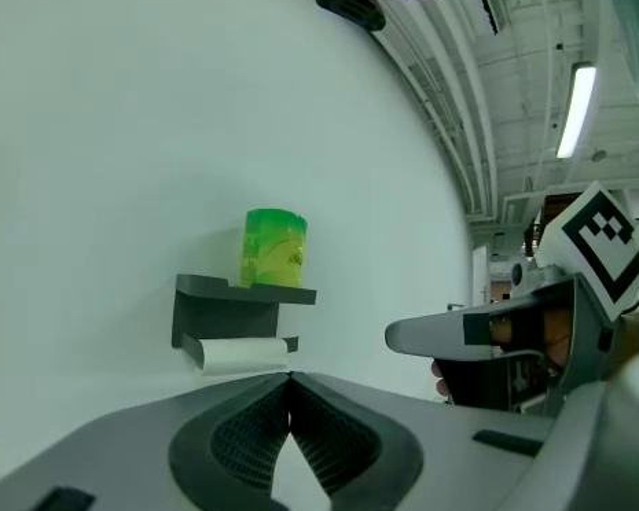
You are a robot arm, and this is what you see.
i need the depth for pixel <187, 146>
Pixel <187, 146> sits about 245 mm away.
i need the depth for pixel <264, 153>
Pixel <264, 153> sits about 343 mm away.
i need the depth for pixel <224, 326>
Pixel <224, 326> sits about 270 mm away.
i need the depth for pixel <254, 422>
Pixel <254, 422> sits about 67 mm away.
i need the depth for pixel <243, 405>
Pixel <243, 405> sits about 64 mm away.
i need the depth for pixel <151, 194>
Pixel <151, 194> sits about 210 mm away.
